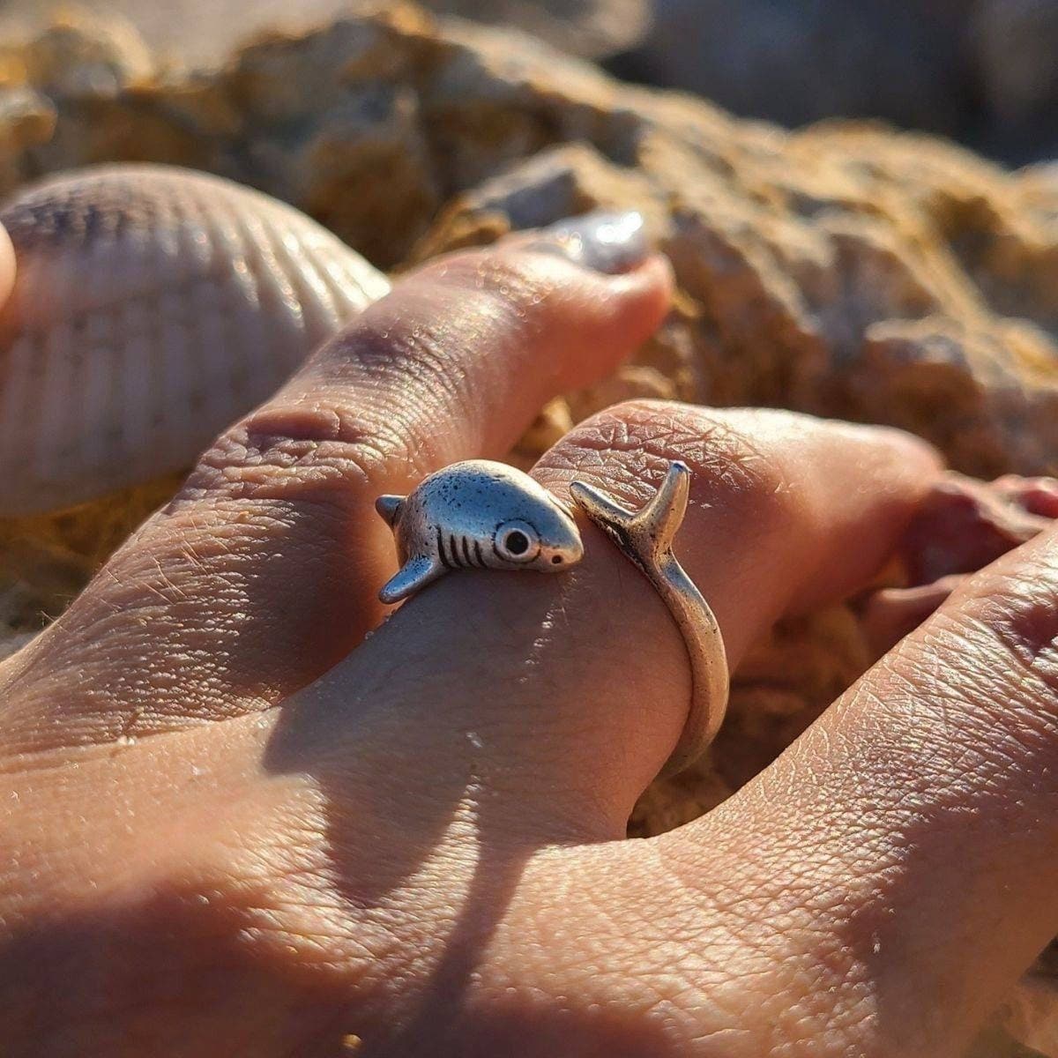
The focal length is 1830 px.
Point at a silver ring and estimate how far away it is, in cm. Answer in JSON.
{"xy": [552, 545], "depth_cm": 10.8}
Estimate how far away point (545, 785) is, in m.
0.104
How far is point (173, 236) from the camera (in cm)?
15.6
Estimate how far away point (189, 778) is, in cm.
10.1
